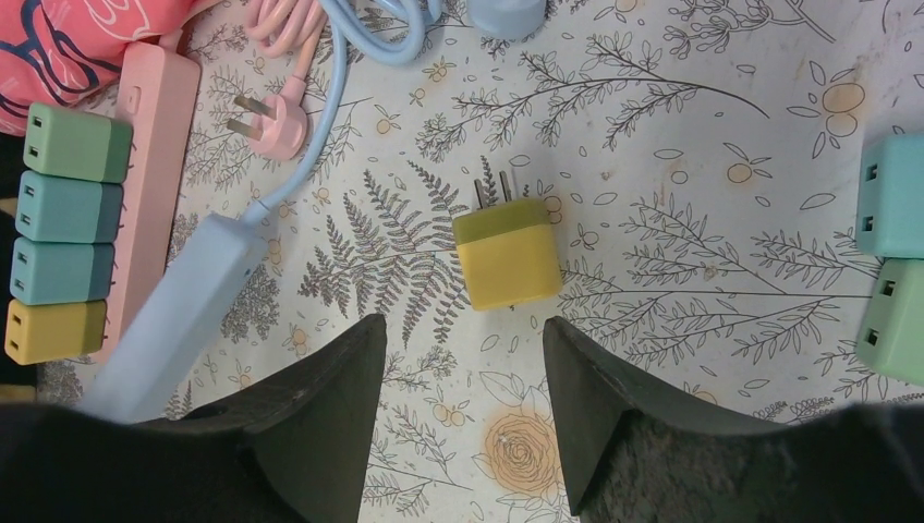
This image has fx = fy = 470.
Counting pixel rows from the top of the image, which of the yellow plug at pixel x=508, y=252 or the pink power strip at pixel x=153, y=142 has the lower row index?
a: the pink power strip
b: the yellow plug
a

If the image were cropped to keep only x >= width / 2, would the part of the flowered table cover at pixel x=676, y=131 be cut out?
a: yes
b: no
b

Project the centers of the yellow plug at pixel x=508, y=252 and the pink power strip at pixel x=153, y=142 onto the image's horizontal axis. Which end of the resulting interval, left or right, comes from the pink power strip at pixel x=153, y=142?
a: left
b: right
a

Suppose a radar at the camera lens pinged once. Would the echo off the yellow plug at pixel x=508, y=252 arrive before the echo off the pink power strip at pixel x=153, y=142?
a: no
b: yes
b

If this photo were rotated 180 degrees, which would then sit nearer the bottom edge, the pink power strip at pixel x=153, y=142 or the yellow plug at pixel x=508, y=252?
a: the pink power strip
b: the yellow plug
a

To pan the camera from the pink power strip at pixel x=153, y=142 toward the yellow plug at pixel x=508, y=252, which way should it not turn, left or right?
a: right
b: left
b

